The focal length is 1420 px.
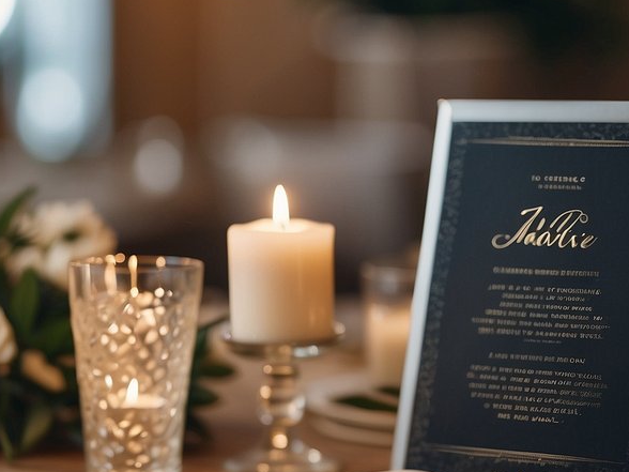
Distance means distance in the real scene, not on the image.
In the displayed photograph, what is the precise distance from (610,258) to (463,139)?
0.17 metres

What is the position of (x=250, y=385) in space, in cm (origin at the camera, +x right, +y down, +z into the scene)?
(-8, 18, 169)

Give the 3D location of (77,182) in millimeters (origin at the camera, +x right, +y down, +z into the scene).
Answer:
(-790, -178, 4704)

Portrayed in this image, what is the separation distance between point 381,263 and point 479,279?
1.83ft

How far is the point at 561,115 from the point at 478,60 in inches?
196

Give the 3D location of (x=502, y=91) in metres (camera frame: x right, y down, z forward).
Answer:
(0.81, -0.62, 6.11)

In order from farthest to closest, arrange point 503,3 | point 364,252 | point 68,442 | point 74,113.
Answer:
point 74,113 → point 503,3 → point 364,252 → point 68,442

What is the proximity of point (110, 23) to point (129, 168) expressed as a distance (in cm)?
262

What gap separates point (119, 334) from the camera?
45.9 inches

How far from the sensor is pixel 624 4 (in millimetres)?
6257

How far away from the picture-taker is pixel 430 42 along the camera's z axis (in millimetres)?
6214

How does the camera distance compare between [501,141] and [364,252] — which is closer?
[501,141]

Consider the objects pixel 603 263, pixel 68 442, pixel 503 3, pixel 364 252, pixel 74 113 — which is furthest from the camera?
pixel 74 113

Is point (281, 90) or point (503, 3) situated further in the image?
point (281, 90)

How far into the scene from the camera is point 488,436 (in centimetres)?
110

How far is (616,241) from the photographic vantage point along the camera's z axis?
42.9 inches

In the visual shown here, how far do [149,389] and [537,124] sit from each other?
39 centimetres

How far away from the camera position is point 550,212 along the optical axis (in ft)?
3.69

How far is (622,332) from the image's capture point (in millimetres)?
1066

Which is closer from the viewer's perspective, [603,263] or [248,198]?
[603,263]

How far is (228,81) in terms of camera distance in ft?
25.4

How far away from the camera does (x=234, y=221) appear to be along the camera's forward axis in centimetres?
550

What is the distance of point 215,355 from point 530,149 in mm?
490
